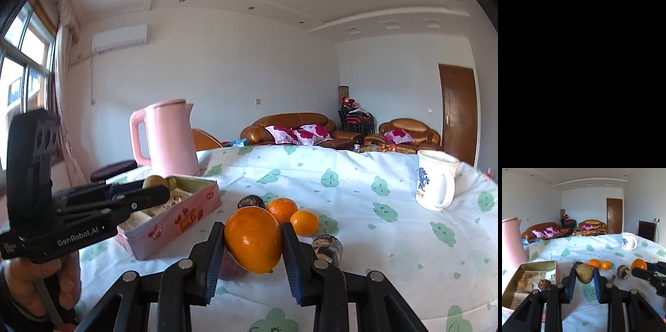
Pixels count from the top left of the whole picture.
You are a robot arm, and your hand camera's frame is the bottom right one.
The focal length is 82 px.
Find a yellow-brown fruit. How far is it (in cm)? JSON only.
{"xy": [584, 273], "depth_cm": 10.6}
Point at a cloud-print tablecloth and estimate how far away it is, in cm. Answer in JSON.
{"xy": [573, 249], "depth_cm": 46.1}
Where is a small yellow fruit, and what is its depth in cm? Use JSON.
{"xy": [521, 284], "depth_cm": 17.8}
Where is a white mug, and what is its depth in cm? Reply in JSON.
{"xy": [628, 241], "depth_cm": 43.4}
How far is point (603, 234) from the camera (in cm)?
337.4
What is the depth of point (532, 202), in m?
2.251
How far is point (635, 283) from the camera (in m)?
0.207
